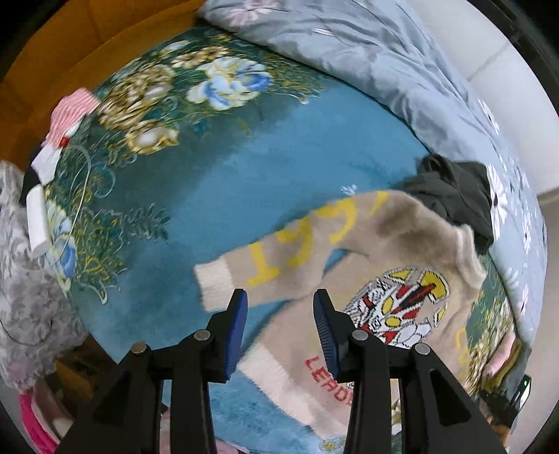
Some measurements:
> In this picture, how far from the camera is the point at (x=249, y=307)? I need it in mm. Digits only.
308
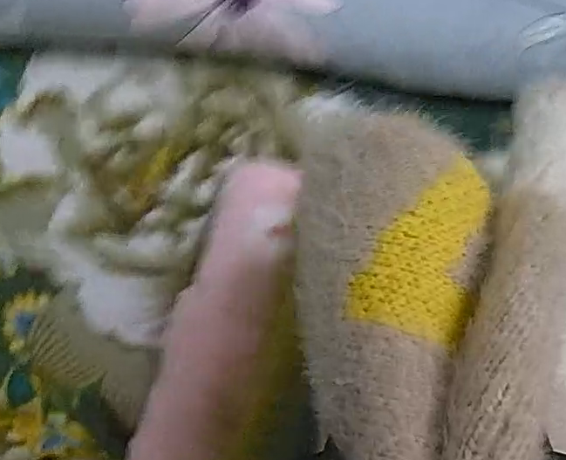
> In this picture, how far from the camera is the point at (x=504, y=382)? I need it in mm. Digits only.
92
